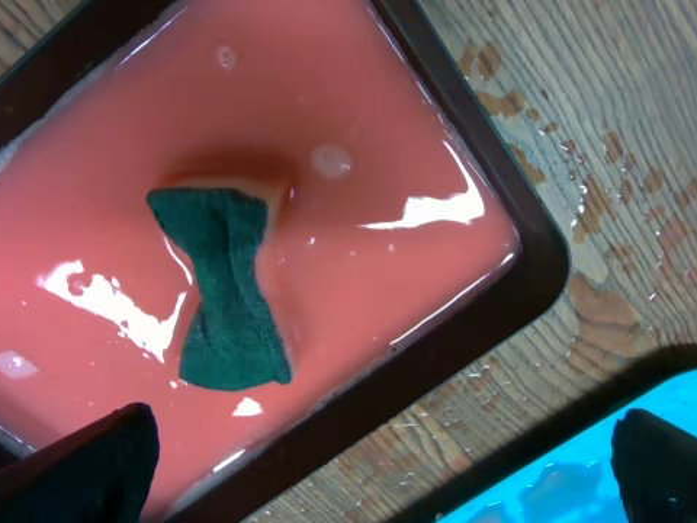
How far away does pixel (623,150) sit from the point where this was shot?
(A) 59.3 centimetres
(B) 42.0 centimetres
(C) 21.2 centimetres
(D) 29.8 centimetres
(C) 21.2 centimetres
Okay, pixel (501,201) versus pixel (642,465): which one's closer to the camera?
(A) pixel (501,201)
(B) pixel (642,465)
(B) pixel (642,465)
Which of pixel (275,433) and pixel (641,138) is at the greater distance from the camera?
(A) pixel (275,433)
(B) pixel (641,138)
(A) pixel (275,433)
